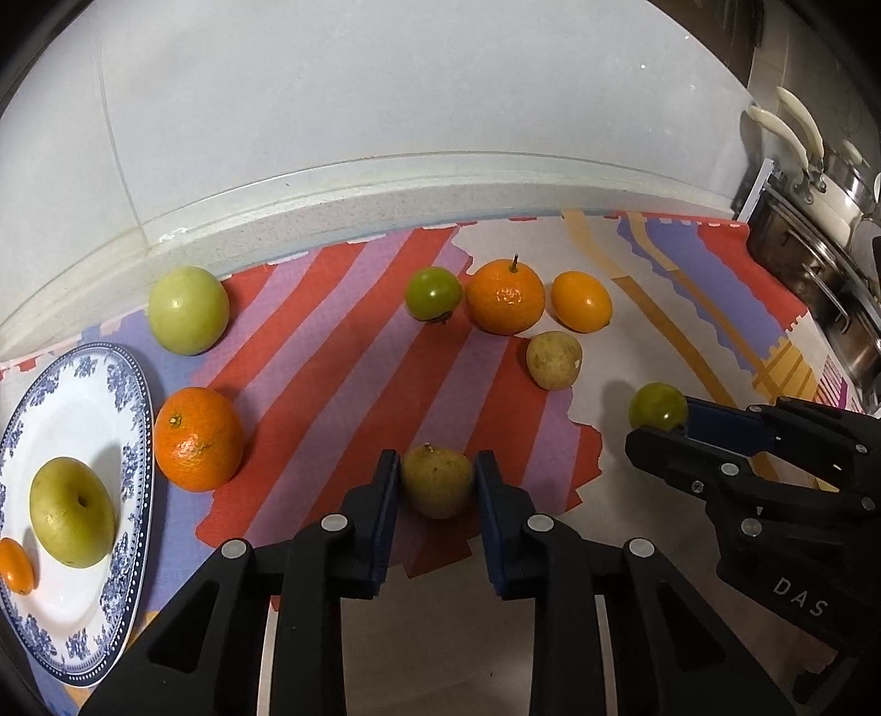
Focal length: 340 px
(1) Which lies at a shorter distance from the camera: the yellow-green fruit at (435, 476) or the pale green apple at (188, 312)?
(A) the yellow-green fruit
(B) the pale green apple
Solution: A
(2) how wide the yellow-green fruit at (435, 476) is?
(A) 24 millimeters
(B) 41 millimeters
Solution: A
